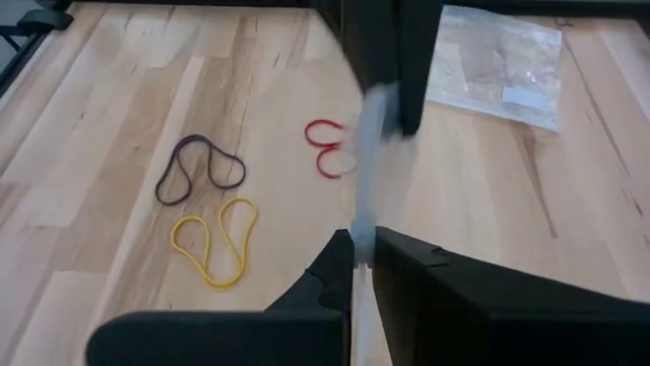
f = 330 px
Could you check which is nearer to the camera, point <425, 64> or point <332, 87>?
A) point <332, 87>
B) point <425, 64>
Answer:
B) point <425, 64>
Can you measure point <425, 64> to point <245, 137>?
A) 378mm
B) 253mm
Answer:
B) 253mm
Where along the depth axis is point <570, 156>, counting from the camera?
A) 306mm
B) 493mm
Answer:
A) 306mm
